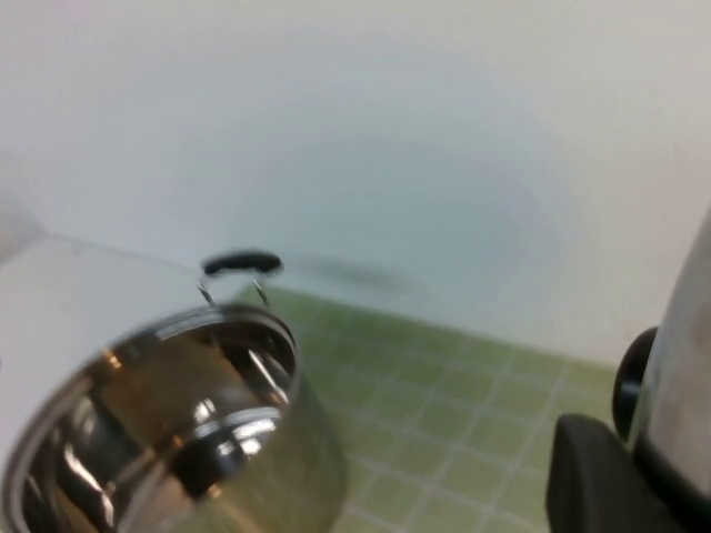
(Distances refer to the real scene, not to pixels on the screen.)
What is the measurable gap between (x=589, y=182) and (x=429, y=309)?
0.234 metres

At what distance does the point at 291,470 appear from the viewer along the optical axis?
0.440 meters

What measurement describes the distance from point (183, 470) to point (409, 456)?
198 mm

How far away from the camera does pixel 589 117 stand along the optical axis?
38.6 cm

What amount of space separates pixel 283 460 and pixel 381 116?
0.248m

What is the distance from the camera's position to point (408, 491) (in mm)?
498

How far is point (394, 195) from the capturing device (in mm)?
540

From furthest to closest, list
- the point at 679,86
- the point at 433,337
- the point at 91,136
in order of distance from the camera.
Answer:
the point at 91,136
the point at 433,337
the point at 679,86

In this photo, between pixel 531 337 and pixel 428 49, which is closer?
pixel 428 49

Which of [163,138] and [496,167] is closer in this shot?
[496,167]

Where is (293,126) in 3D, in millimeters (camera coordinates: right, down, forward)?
(-49, -127, 553)

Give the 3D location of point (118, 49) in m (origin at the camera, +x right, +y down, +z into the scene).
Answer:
(-0.218, -0.215, 0.630)

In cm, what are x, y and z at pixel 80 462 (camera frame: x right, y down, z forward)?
(-21.6, 14.4, 53.9)

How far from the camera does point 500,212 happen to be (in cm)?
48.4

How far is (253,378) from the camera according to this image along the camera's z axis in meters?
0.588

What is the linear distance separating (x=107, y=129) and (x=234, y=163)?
199 mm

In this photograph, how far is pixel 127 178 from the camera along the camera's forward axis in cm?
80.0

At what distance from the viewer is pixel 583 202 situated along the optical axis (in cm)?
43.1

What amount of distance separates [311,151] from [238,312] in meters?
0.147

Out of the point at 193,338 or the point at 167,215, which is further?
the point at 167,215

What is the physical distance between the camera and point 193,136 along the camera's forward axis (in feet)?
2.144

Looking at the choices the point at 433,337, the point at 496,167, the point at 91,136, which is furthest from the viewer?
the point at 91,136

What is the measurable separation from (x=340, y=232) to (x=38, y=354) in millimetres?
449
